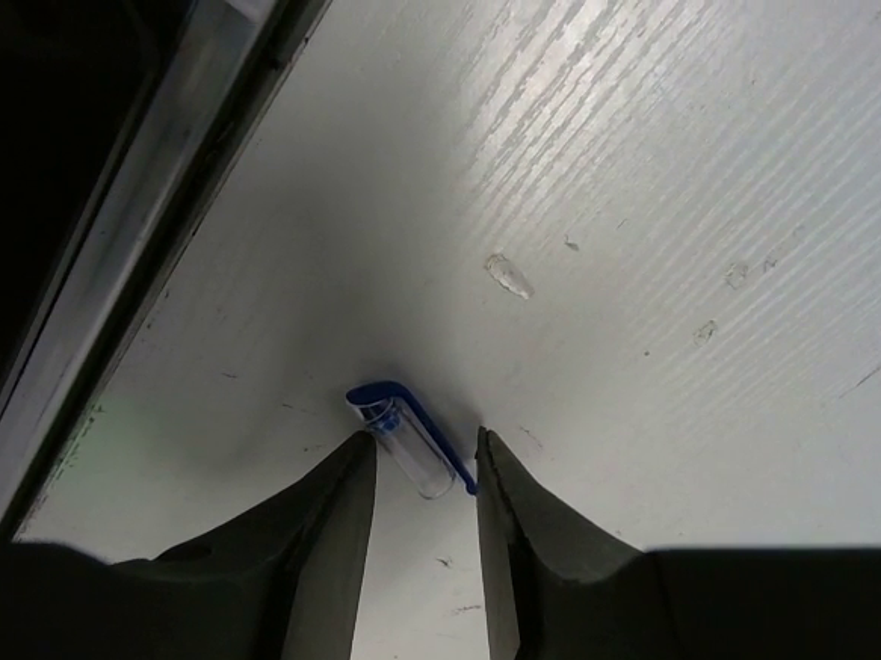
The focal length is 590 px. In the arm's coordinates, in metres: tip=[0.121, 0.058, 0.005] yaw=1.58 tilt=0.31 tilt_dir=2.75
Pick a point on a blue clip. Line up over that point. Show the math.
Blue clip: at (416, 441)
Going straight down, the gripper lands at: (424, 437)
Offset right in the picture ≈ -0.003 m
Offset up in the picture ≈ 0.002 m
Picture right, in the arm's axes = (cos(yaw), sin(yaw)) = (cos(1.58), sin(1.58)) = (-0.009, 1.000)
Picture up, in the arm's axes = (-sin(yaw), cos(yaw)) = (-1.000, -0.009)
Move = offset right × picture right + offset up × picture up = -0.003 × (-0.009, 1.000) + 0.002 × (-1.000, -0.009) = (-0.002, -0.003) m
New position = tip + move = (0.121, 0.058) + (-0.002, -0.003) = (0.119, 0.055) m
Distance to move = √((-0.002)² + (-0.003)²) = 0.004 m
Lined up already (within 0.02 m)? 0.004 < 0.02, so yes
